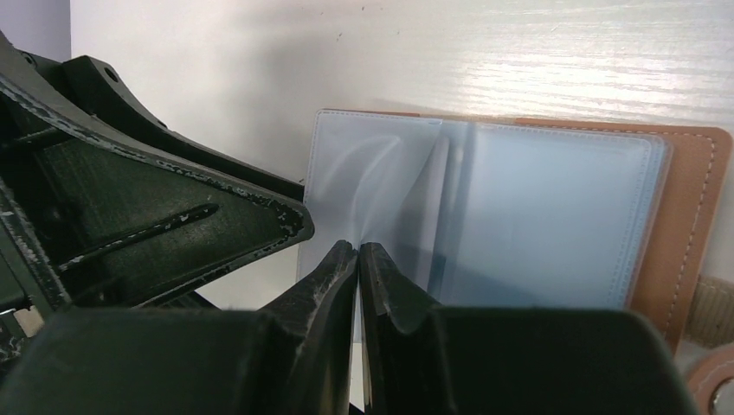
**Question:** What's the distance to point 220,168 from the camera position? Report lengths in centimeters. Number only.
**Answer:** 17.3

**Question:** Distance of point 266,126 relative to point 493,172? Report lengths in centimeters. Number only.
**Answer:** 15.1

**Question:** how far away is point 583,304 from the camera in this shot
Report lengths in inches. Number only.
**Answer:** 4.8

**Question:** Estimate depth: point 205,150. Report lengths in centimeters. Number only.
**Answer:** 17.3

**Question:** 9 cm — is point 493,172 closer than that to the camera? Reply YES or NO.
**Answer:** NO.

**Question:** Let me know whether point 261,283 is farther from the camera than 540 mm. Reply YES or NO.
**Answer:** NO.

